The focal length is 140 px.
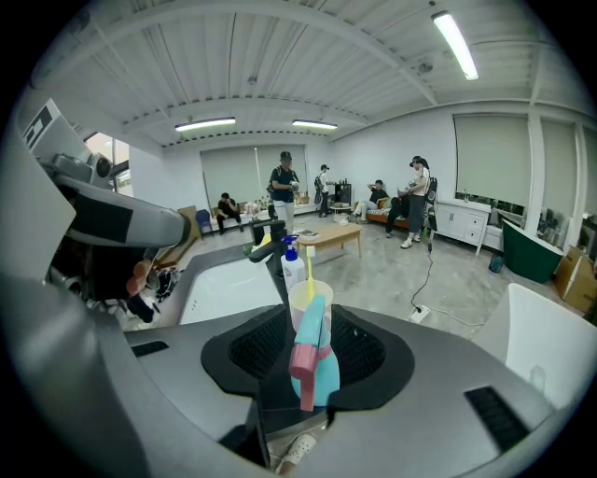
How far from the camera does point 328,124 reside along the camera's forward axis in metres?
2.761

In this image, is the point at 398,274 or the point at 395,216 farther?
the point at 395,216

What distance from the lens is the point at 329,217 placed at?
4.078 metres

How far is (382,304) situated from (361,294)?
0.746 ft

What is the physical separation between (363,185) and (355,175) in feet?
1.465

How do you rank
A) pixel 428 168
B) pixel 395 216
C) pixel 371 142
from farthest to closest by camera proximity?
pixel 371 142 > pixel 395 216 > pixel 428 168

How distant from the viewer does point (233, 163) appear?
3730 millimetres

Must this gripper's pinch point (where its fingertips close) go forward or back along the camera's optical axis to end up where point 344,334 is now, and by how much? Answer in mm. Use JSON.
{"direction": "back", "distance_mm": 30}

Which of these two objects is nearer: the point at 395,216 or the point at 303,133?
the point at 395,216

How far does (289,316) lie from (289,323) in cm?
2.1

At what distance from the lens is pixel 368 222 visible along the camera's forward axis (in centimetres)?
344.3

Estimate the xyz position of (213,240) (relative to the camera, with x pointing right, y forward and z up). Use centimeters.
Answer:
(-238.2, 329.4, -5.2)

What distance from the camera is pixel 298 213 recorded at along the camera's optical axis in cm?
472.7

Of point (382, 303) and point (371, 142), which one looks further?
point (371, 142)

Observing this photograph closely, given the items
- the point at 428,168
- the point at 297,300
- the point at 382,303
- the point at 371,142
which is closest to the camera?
the point at 297,300

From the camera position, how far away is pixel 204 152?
3275 mm

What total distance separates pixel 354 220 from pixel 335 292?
2.611 m

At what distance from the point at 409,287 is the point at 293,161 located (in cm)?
469.5

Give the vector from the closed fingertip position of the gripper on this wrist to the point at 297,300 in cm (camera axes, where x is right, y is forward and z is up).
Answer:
(-0.6, 12.9, -5.5)

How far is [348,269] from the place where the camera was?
1.700m

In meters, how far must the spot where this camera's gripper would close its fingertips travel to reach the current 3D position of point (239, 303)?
0.402

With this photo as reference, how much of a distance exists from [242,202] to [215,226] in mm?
1124

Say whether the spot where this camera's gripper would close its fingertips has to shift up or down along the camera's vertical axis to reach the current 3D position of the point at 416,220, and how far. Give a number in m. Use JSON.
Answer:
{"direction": "up", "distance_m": 0.341}

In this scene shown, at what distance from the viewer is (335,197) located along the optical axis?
15.006ft

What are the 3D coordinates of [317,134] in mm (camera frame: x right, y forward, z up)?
(460, 4385, 3710)

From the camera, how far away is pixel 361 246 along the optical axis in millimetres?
2243

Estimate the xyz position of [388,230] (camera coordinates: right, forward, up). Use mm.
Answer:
(1637, 2525, 162)
